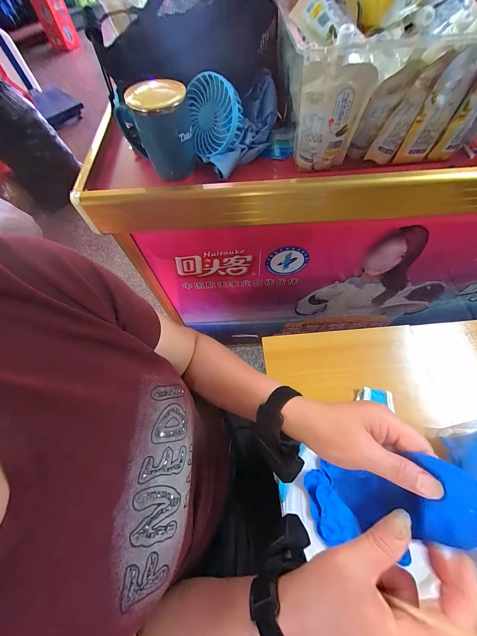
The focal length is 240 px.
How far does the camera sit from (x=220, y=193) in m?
0.35

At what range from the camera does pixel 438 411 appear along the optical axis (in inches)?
16.03

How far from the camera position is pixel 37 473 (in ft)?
0.57

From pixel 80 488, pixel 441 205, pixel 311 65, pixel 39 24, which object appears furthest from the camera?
pixel 39 24

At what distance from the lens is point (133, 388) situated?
0.24m

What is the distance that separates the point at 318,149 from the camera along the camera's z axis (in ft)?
1.16

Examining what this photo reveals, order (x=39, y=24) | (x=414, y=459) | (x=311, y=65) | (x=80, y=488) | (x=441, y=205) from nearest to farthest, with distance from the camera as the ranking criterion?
(x=80, y=488), (x=414, y=459), (x=311, y=65), (x=441, y=205), (x=39, y=24)

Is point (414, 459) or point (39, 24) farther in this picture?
point (39, 24)

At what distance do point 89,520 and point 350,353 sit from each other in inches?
17.05

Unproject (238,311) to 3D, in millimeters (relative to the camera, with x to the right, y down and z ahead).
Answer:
(0, -18, 709)

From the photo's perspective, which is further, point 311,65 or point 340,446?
point 311,65

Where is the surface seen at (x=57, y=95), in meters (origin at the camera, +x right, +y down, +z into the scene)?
(-1.140, -1.406, 1.509)

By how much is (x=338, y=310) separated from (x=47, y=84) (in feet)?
8.89

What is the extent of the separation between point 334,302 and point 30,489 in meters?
0.67

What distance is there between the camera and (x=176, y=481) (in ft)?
0.84

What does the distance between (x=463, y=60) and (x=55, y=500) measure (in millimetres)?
594

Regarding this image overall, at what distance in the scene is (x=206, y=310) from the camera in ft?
2.29

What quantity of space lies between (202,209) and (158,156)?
0.13 meters

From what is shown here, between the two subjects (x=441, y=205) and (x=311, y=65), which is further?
(x=441, y=205)

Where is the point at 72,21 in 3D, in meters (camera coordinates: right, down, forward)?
(-1.171, -2.092, 1.688)

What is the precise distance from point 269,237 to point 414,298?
0.49 m

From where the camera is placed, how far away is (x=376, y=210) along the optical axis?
382 mm

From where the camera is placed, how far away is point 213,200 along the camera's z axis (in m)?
0.36
